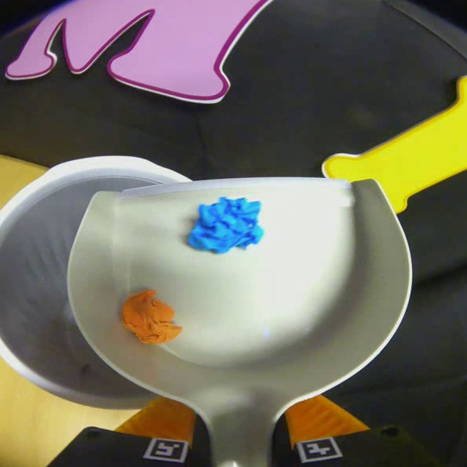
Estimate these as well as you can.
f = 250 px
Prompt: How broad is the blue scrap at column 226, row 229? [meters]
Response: 0.043 m or so.

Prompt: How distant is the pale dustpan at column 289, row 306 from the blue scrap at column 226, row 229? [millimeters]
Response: My estimate is 70 mm.

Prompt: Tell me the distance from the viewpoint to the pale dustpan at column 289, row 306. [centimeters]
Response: About 15.4 cm.

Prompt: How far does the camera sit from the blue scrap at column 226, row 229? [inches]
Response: It's 6.5 in away.

